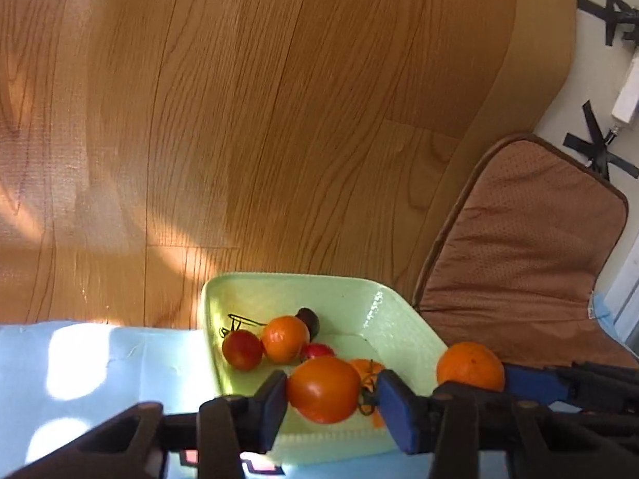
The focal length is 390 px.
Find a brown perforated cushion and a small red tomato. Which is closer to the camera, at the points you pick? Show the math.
Brown perforated cushion: at (525, 250), depth ≈ 43.5 cm
Small red tomato: at (241, 349), depth ≈ 27.3 cm
Compare the depths: 27.3 < 43.5
Closer: small red tomato
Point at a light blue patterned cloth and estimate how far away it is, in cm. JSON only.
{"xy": [86, 363], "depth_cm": 23.5}
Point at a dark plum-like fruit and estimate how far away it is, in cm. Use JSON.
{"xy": [309, 320], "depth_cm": 32.1}
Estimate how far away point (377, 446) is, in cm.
22.0
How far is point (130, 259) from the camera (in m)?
0.31
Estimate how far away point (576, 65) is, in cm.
32.8
